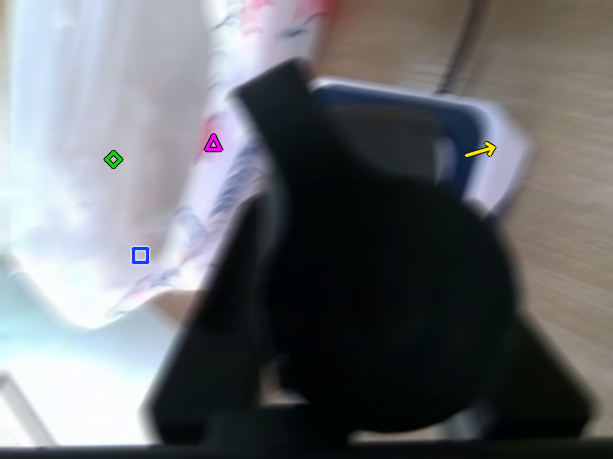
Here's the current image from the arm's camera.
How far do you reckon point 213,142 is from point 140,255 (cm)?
16.0 cm.
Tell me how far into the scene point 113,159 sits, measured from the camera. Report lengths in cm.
34.8 cm.
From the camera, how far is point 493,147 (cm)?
15.6 cm.
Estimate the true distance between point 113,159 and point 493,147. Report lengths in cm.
30.3 cm.
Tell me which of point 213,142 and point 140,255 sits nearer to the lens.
Point 213,142.
